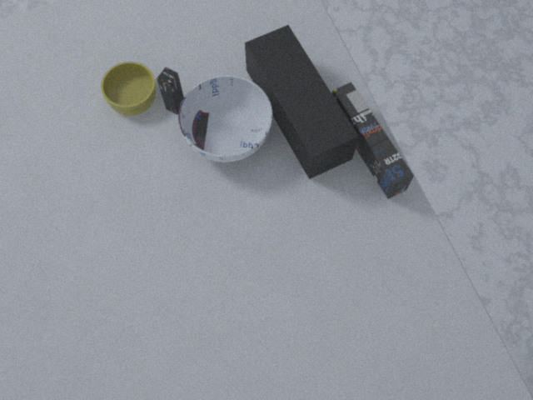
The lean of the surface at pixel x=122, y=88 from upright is 90 deg.
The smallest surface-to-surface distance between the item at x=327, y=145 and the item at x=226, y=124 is 5 mm.
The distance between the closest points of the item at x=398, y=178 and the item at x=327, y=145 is 8 mm.
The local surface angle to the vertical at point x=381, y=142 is 90 deg.
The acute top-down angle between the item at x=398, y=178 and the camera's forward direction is 26 deg.
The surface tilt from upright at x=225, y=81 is 8 deg.
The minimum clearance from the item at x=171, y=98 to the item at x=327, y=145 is 73 mm.
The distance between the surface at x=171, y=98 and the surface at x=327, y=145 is 160 mm.
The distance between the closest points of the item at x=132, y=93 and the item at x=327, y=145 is 94 mm.
